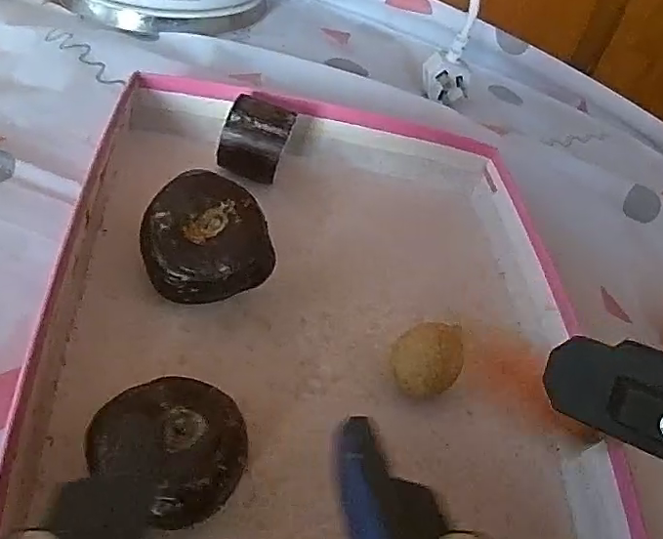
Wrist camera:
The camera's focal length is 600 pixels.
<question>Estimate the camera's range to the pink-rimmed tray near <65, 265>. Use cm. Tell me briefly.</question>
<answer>The pink-rimmed tray near <65, 265> sits about 17.1 centimetres away.</answer>
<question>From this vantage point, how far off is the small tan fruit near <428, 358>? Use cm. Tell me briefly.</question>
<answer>Depth: 19.9 centimetres.</answer>
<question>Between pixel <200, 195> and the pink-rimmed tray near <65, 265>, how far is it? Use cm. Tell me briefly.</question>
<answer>Just about 5.4 centimetres.</answer>
